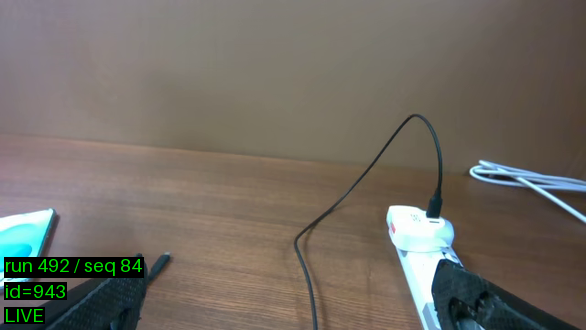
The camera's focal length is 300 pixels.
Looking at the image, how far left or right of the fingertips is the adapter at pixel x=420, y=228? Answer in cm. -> right: 14.9 centimetres
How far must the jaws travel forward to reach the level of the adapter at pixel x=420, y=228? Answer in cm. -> about 20.9 centimetres
